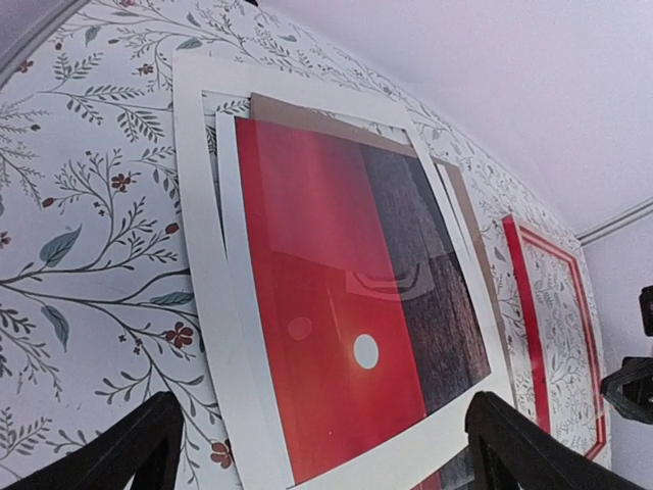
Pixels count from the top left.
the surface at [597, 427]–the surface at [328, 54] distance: 82 centimetres
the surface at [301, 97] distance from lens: 33 centimetres
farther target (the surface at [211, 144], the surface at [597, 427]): the surface at [597, 427]
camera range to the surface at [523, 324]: 42 centimetres
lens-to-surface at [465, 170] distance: 48 centimetres
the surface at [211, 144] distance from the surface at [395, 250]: 18 centimetres
